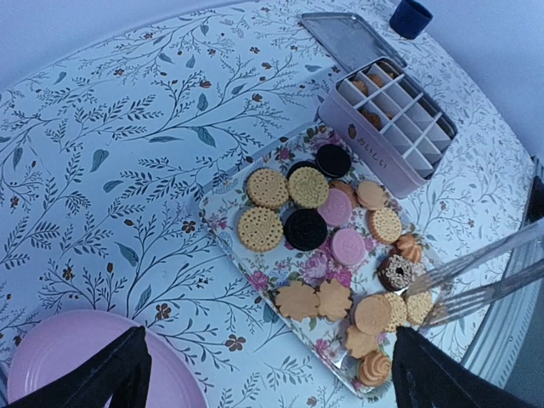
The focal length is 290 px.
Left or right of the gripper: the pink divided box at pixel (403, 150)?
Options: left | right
right

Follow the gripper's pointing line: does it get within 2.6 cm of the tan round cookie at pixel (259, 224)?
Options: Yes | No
No

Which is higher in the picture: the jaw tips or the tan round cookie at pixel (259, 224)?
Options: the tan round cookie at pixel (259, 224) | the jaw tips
the tan round cookie at pixel (259, 224)

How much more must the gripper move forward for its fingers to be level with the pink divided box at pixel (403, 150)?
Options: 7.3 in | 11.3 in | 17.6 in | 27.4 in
11.3 in

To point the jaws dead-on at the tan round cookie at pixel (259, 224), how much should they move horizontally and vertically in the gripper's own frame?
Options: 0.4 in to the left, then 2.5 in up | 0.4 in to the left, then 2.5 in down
0.4 in to the left, then 2.5 in down

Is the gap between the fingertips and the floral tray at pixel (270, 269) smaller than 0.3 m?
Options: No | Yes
Yes

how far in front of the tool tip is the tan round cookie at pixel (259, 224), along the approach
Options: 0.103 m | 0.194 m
0.194 m

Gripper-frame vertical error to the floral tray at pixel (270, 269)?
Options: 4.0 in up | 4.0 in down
4.0 in down

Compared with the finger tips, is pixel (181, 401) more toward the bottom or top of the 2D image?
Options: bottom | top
bottom

